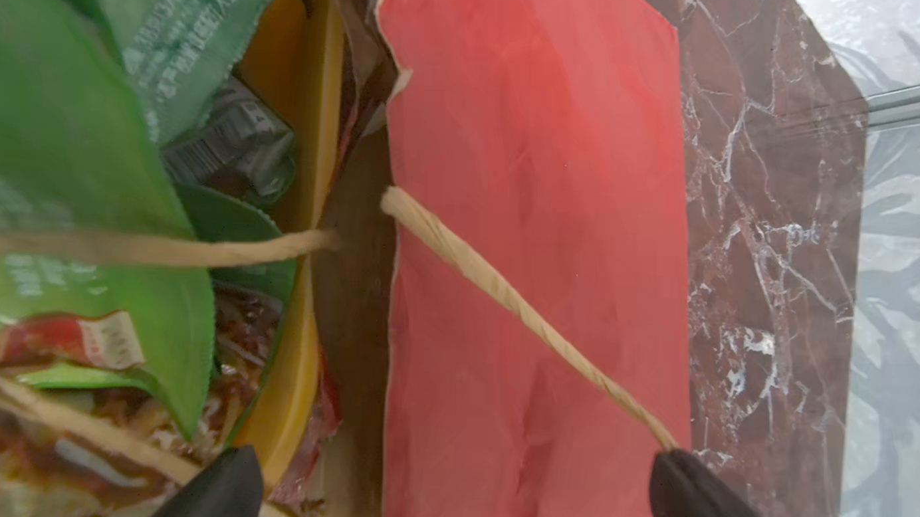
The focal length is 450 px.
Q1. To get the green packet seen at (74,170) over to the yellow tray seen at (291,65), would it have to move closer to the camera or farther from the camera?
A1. farther

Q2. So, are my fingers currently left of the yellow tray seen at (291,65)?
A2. no

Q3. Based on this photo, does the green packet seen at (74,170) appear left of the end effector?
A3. yes

